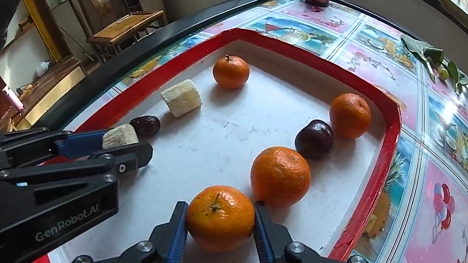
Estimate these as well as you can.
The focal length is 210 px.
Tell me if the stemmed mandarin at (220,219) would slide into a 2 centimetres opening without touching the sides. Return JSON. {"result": false}
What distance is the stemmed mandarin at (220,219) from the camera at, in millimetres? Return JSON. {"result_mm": 97}
